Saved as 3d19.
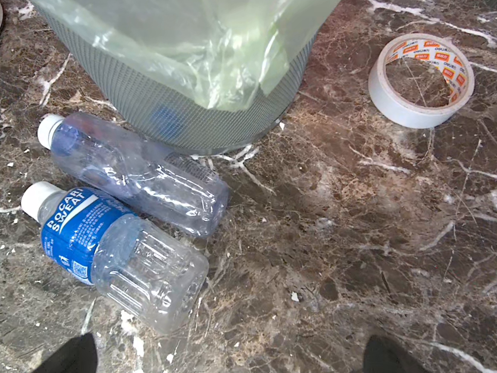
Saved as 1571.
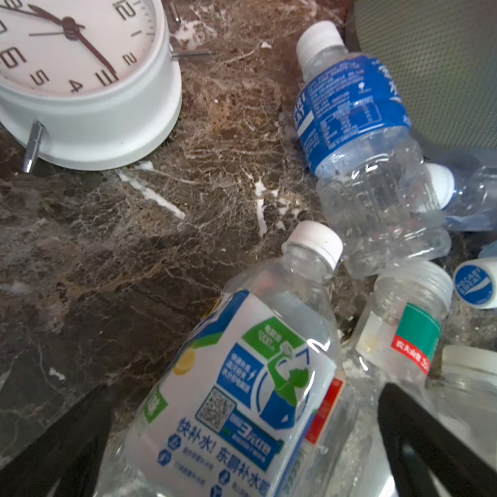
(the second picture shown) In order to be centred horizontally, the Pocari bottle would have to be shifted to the left.
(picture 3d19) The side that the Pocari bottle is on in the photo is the left.
